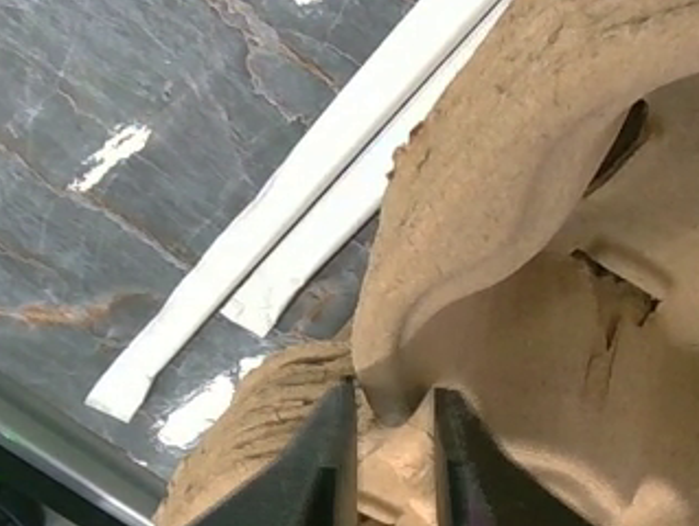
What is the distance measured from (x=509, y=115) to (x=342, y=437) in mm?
51

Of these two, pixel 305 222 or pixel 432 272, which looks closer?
pixel 432 272

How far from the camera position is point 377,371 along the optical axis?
13.7cm

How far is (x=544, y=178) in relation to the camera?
0.361 ft

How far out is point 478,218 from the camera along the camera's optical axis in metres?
0.12

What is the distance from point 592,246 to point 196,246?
0.11 meters

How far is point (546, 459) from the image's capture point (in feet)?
0.50

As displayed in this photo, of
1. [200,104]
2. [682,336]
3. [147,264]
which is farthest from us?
[147,264]

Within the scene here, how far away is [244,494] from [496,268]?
0.155 feet

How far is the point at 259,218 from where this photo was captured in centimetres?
22.0

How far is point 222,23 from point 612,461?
122 mm

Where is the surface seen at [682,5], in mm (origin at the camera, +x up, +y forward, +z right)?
(29, 96, 38)

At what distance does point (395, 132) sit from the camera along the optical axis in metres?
0.20

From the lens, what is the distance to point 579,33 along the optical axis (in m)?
0.10

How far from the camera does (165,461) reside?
0.977 feet

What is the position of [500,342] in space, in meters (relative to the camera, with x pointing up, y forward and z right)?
(-0.015, 0.155, 0.028)

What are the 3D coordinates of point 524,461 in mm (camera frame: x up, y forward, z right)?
(-36, 151, 32)

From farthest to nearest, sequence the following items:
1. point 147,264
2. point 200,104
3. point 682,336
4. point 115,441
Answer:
point 115,441 → point 147,264 → point 200,104 → point 682,336

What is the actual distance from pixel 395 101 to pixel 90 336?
0.421 feet

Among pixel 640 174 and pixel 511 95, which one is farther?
pixel 640 174

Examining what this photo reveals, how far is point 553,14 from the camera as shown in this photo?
106mm

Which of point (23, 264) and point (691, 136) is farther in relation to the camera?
point (23, 264)

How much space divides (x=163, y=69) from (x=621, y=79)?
5.01 inches
